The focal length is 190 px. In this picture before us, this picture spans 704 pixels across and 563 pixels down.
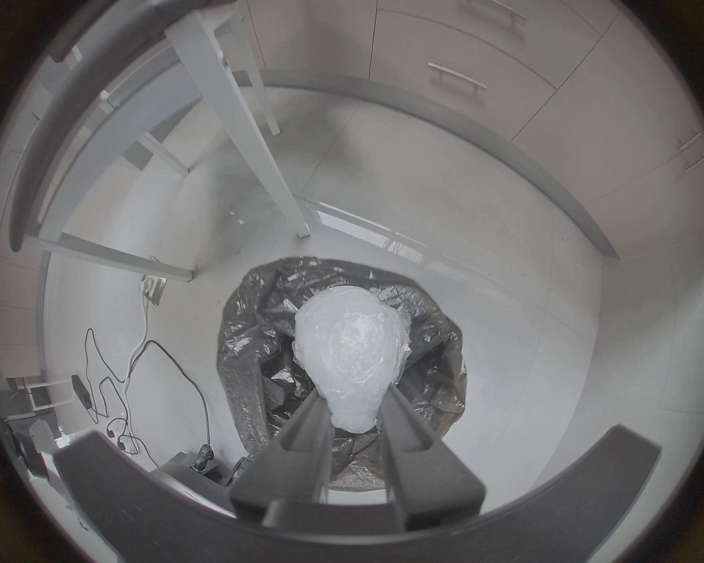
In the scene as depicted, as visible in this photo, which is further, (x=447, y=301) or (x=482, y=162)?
(x=482, y=162)

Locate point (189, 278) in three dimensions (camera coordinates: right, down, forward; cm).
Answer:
(-41.3, -0.8, 39.3)

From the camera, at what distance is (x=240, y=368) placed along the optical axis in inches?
4.83

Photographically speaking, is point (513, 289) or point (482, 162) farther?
point (482, 162)

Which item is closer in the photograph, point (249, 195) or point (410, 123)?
point (249, 195)

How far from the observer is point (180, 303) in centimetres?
39.5

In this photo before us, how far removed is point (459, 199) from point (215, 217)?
0.674m

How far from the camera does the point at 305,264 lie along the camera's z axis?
16.0cm

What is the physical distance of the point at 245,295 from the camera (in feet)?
0.485

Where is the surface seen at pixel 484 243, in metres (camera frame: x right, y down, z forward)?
(0.360, -0.104, 0.447)

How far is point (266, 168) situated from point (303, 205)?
0.820 ft

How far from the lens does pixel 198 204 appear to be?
0.435m

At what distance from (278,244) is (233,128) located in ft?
1.016

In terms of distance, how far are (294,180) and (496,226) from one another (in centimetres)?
57.7

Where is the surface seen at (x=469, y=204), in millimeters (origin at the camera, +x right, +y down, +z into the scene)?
(332, -218, 461)

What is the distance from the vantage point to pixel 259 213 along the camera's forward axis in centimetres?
43.7

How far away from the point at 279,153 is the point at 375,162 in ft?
0.913

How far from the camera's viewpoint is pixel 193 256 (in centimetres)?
41.3

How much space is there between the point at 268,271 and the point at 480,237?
1.719ft

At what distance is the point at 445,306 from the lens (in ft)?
1.388

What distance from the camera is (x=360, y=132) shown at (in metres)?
0.484
